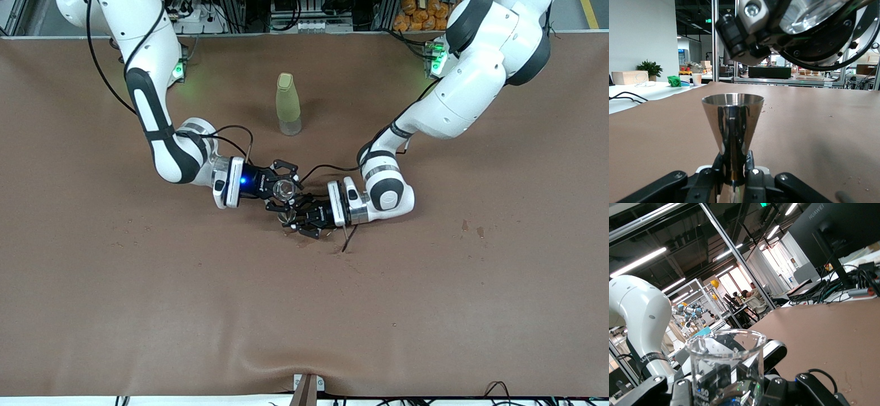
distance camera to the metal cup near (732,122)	10.5cm
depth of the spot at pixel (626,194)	20.1cm
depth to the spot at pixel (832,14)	16.7cm
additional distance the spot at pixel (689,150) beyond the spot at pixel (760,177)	19.5cm
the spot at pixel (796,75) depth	210.2cm
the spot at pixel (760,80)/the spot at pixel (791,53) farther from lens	The spot at pixel (760,80)
